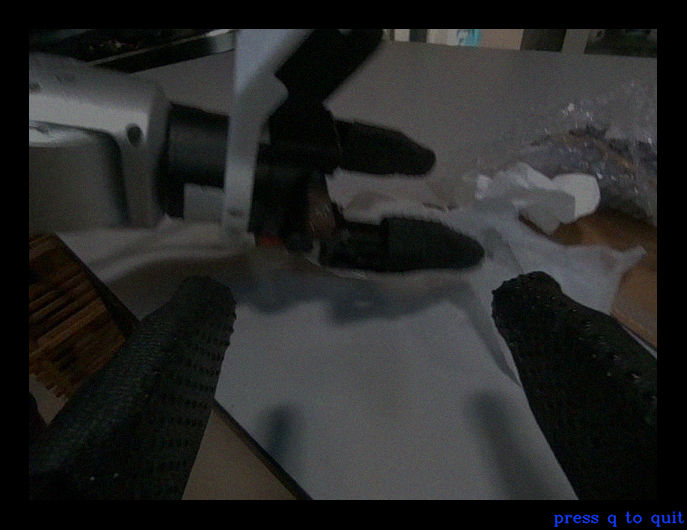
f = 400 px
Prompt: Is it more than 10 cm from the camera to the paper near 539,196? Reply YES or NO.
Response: YES

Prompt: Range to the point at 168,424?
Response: It's roughly 6.6 cm from the lens.

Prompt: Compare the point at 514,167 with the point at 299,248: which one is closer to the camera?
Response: The point at 299,248, it seems.

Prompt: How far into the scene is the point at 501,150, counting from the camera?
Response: The camera is 26.3 cm from the point at 501,150.

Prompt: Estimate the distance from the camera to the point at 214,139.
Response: Around 14.8 cm.

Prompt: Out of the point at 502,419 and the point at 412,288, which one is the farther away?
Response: The point at 412,288 is further away.

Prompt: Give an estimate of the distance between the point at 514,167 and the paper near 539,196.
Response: That's roughly 2.1 cm.

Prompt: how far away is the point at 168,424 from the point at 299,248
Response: 9.2 cm

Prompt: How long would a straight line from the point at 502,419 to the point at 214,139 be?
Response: It comes to 14.5 cm.

